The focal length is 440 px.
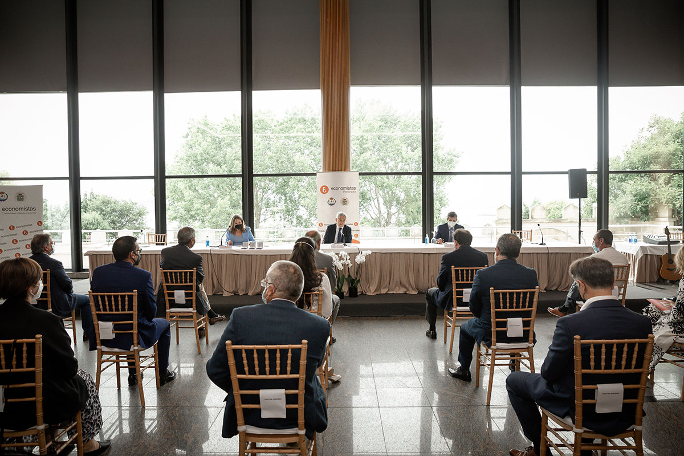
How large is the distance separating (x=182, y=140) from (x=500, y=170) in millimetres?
6853

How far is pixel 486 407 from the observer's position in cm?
338

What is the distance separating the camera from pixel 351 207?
901 cm

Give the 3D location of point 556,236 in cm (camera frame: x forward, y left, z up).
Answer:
(941, -454, -18)

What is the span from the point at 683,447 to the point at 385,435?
1841 mm

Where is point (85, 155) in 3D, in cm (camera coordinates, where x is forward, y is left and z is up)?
(956, 553, 156)

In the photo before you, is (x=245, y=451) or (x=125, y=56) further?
(x=125, y=56)

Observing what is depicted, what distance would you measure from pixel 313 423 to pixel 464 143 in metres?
8.27

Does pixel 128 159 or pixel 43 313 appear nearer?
pixel 43 313

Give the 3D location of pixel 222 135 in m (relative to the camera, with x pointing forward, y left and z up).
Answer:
(9.55, 2.57, 1.98)

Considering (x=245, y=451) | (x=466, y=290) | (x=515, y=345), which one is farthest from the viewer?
(x=466, y=290)

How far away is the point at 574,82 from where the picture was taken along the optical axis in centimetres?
939

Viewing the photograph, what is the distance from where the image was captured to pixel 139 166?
9562 mm

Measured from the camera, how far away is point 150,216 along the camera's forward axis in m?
9.63

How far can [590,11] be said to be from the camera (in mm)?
9344

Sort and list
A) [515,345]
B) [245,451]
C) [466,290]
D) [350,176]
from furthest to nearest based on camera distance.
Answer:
[350,176], [466,290], [515,345], [245,451]

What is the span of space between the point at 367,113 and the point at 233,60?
3069 mm

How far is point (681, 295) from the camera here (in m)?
3.28

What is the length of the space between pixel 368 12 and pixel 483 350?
760cm

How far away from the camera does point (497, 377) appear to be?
4.00 meters

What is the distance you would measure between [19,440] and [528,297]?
138 inches

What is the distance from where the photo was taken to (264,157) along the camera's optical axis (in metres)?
9.59

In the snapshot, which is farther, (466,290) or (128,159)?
(128,159)
